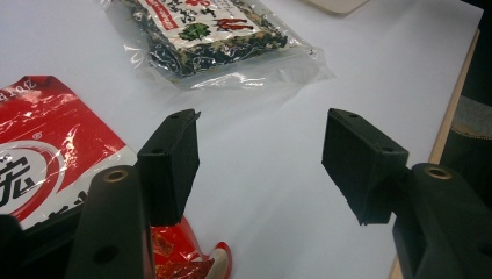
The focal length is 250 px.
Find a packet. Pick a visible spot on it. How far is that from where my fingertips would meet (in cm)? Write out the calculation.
Where the fingertips would meet: at (257, 128), depth ~ 10.8 cm
Packet: at (194, 38), depth ~ 24.6 cm
Ahead = object depth - fingertip depth = 24.6 - 10.8 = 13.8 cm
Right of the fingertips ~ -5.5 cm
Down from the fingertips ~ -9.4 cm
Straight-line distance = sqrt(ahead**2 + right**2 + down**2) = sqrt(13.8**2 + (-5.5)**2 + (-9.4)**2) = 17.6 cm
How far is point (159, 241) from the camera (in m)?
0.135
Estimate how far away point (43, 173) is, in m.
0.163
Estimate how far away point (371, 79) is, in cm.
26.7
